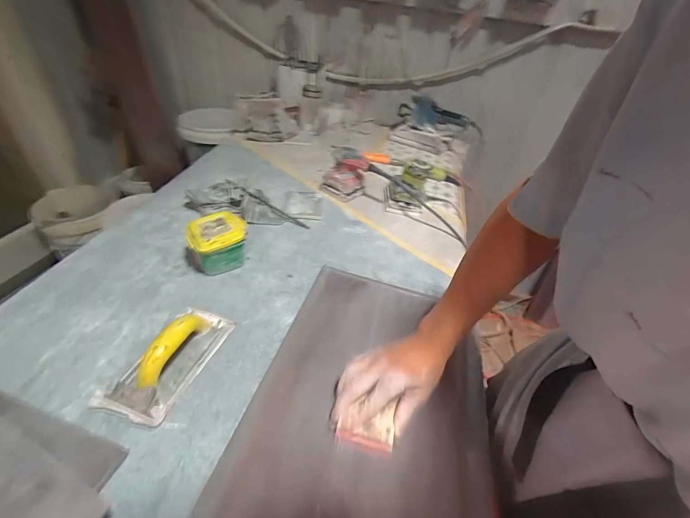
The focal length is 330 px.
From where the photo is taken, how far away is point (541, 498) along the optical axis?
0.388 meters

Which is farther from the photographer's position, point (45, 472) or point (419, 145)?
point (419, 145)

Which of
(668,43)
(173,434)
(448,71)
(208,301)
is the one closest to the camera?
(668,43)

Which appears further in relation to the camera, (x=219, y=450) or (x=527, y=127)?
(x=527, y=127)

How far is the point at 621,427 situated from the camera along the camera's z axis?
12.23 inches

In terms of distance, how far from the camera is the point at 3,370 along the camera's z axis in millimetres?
474

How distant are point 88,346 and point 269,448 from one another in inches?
13.53

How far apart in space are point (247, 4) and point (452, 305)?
5.054 feet

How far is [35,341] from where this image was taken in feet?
1.695

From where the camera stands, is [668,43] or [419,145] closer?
[668,43]

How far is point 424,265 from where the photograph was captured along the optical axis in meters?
0.778

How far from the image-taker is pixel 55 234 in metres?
1.452

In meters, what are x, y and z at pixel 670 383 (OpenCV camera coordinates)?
(0.211, 0.081, 0.215)

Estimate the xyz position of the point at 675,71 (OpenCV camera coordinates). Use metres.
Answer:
(0.209, -0.118, 0.209)

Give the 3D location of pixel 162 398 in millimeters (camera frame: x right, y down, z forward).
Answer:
(-259, 198, 472)

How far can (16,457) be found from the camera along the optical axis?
0.369 metres

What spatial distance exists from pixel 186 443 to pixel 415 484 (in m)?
0.298

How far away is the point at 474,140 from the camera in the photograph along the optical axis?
1.329 meters

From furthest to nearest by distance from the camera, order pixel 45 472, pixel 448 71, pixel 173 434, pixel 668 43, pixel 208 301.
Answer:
1. pixel 448 71
2. pixel 208 301
3. pixel 173 434
4. pixel 45 472
5. pixel 668 43

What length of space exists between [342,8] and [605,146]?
1.359 metres

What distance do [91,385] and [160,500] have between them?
7.77 inches

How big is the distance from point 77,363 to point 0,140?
170.4 centimetres

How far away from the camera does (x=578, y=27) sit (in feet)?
3.818
